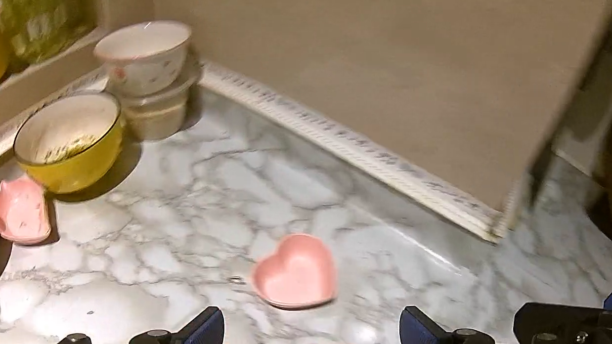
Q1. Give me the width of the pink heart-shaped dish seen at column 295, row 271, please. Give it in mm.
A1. About 76 mm.

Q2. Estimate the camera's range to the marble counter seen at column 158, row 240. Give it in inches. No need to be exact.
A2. 13 in, roughly.

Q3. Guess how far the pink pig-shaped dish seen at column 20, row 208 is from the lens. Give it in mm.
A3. Looks like 319 mm.

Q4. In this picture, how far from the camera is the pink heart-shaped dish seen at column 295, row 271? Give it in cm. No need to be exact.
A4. Around 34 cm.

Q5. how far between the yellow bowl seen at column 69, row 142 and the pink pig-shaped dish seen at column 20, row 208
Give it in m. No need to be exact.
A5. 0.11 m or so.

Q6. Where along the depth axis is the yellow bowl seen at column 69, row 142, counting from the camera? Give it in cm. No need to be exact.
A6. Depth: 38 cm.

